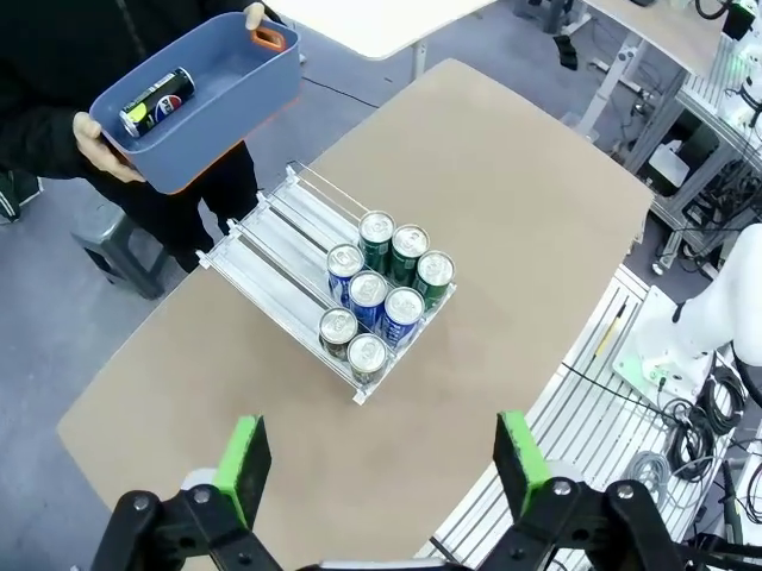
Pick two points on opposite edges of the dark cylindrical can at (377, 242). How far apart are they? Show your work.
Actual span ~ 4.2 cm
Endpoints: (360, 239), (389, 244)
Apparent span = sqrt((389 - 360)**2 + (244 - 239)**2) = 29 px
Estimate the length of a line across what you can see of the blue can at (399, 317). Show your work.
Actual span ~ 4.6 cm
Endpoints: (383, 309), (415, 325)
Apparent span = sqrt((415 - 383)**2 + (325 - 309)**2) = 36 px
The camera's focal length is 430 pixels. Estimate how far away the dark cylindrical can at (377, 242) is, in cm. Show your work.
Depth = focal length * actual span / apparent span = 430 * 4.2 / 29 = 62.3 cm
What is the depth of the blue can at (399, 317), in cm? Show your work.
Depth = focal length * actual span / apparent span = 430 * 4.6 / 36 = 54.9 cm
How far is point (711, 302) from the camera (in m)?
0.598
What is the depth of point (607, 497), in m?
0.096
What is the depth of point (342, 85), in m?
2.098
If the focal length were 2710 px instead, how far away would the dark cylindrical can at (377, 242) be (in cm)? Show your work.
Depth = focal length * actual span / apparent span = 2710 * 4.2 / 29 = 392.5 cm
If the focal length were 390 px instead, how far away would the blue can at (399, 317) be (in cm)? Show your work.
Depth = focal length * actual span / apparent span = 390 * 4.6 / 36 = 49.8 cm
